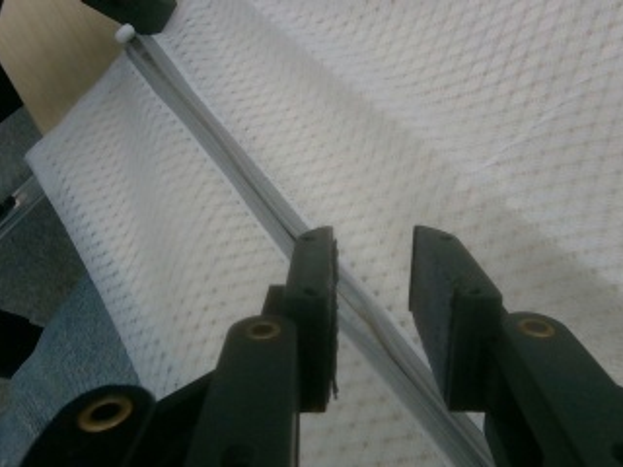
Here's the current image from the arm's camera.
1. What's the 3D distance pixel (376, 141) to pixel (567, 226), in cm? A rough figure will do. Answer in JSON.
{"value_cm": 8}
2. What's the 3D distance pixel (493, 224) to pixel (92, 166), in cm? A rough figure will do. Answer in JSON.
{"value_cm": 20}
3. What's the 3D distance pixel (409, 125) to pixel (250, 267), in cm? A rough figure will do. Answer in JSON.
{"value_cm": 9}
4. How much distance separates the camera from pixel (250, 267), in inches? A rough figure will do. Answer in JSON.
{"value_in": 7}
